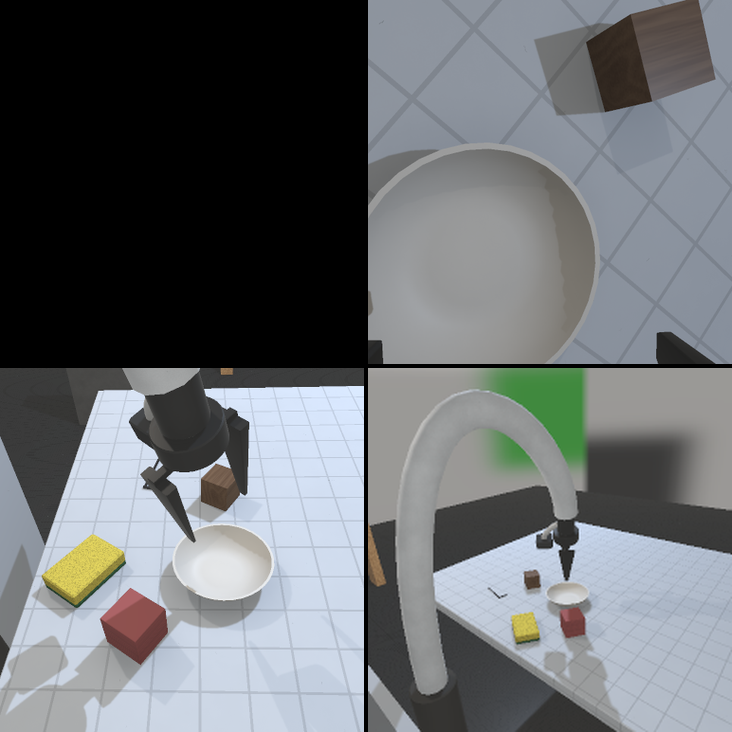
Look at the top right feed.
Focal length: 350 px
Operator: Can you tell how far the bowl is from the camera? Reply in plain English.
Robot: The image puts the bowl at a depth of 19.6 cm.
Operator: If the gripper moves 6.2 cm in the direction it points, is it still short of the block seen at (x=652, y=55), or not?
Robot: Yep
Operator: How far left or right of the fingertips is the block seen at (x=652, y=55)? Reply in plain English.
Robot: The sideways correction needed to align the end effector with the block seen at (x=652, y=55) is 6.8 cm right.
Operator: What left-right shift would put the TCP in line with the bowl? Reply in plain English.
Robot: To line the gripper up with the bowl, it needs to move 2.5 cm left.
